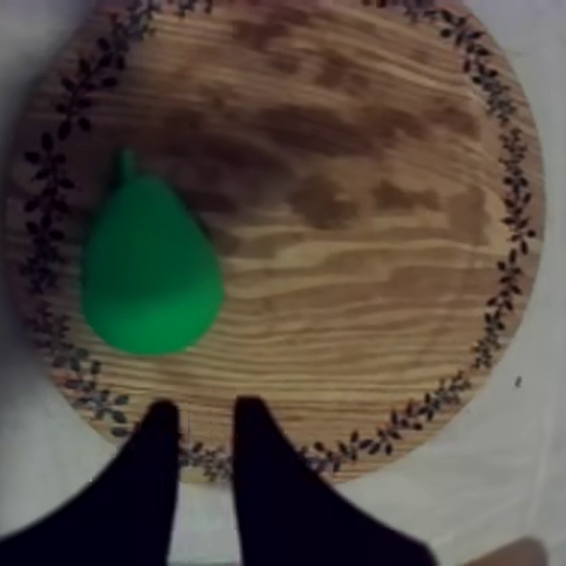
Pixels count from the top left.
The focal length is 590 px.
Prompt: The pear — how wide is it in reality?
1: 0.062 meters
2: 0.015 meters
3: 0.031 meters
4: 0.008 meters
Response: 1

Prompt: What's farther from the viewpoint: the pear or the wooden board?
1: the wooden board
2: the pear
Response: 1

